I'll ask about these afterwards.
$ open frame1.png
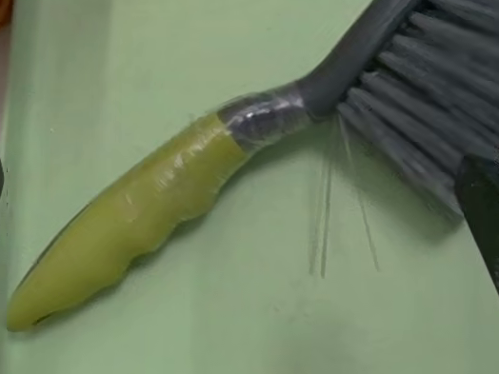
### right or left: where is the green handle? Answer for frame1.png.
left

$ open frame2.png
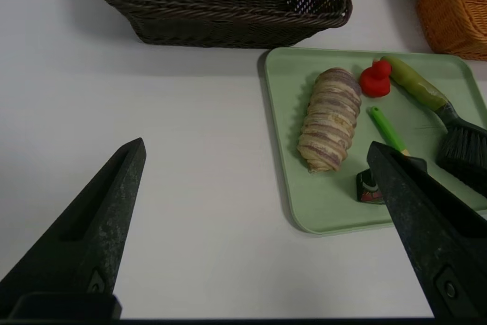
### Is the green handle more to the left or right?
right

